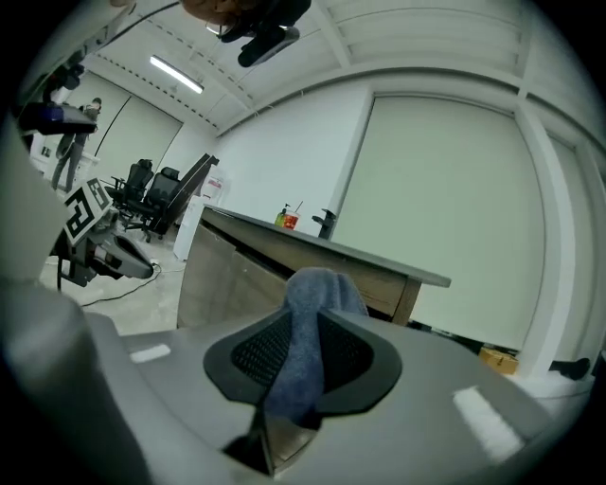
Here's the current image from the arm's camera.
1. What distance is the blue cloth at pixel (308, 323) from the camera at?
3.9 in
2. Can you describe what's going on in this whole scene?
A gripper is holding a piece of bluish fabric in front of a table in a bright room with white walls and large pale panels. A few small items stand on the table, including something red. On the left there are black office chairs, a black-and-white square marker on some equipment, and a person standing in the background.
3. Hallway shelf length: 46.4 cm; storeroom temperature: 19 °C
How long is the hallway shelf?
The hallway shelf is 46.4 cm long.
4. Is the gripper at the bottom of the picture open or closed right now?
Partly open, around some fabric
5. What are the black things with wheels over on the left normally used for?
They are office chairs, normally used for sitting at a desk.
